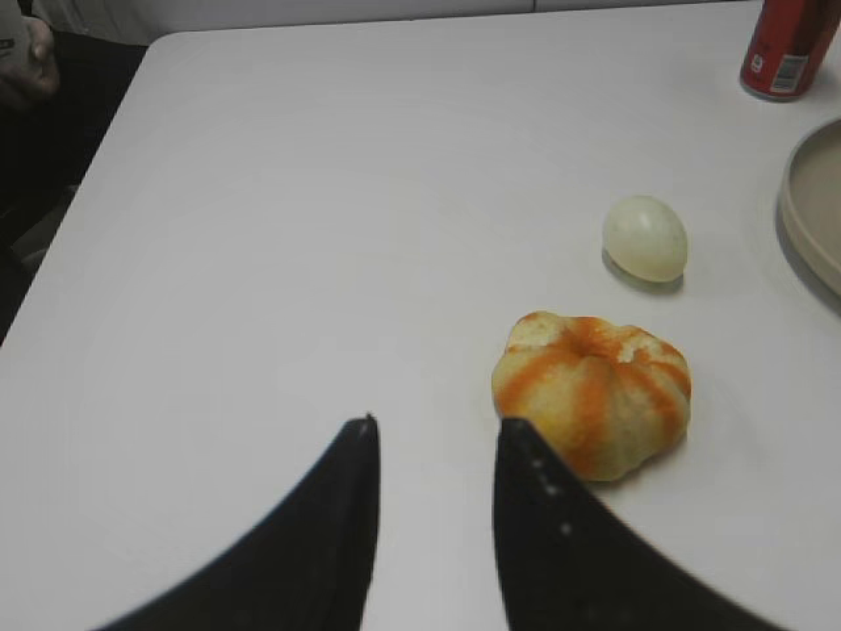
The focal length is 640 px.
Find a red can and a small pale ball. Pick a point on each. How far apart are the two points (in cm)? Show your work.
Red can: pixel (787, 45), depth ~ 46.7 cm
Small pale ball: pixel (644, 237), depth ~ 37.1 cm
Offset across the image ~ 19.9 cm
Depth offset = 46.7 - 37.1 = 9.6 cm
Distance = sqrt(offset across the image**2 + depth offset**2) = sqrt(19.9**2 + 9.6**2) = 22.1 cm
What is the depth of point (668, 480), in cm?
31.8
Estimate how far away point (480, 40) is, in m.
0.59
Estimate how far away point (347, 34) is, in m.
0.61
